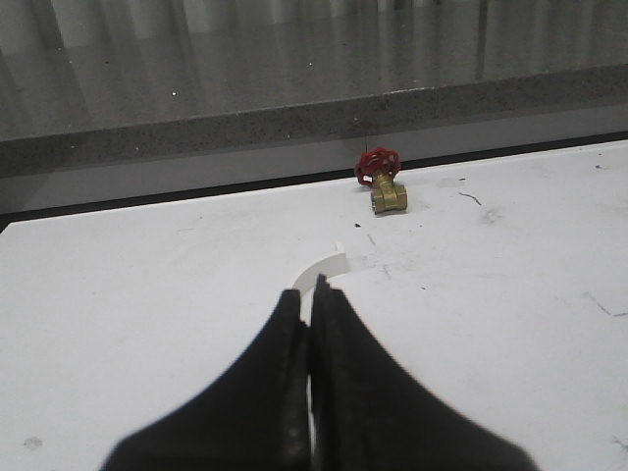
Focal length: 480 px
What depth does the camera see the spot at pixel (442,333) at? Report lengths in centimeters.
33.9 centimeters

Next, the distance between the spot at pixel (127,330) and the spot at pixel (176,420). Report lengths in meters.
0.342 meters

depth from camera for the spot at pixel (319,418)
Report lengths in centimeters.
8.9 centimeters

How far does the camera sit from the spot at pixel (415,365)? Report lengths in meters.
0.316 meters

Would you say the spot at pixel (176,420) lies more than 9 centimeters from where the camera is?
no

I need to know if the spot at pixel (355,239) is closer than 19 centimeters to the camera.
no

